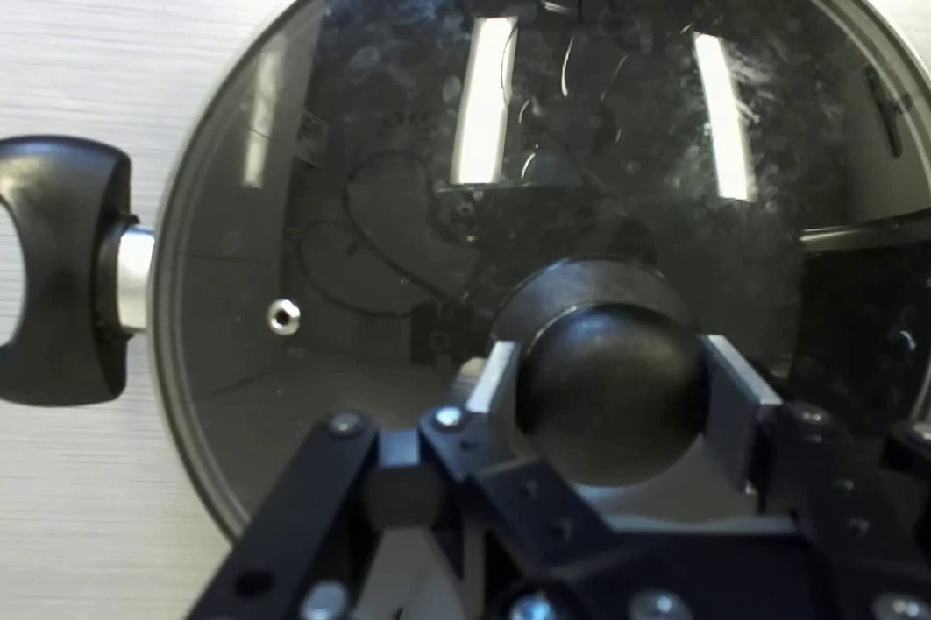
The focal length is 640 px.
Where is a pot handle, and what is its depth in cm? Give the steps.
Location: (64, 270)
Edges: (38, 136), (38, 405)
Size in the image = 405 - 136 = 269 px
Real size: about 8.6 cm
Depth = focal length * real size / size in the image = 640 * 8.6 / 269 = 20.5 cm
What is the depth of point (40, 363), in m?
0.202
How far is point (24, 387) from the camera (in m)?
0.204
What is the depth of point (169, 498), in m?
0.333
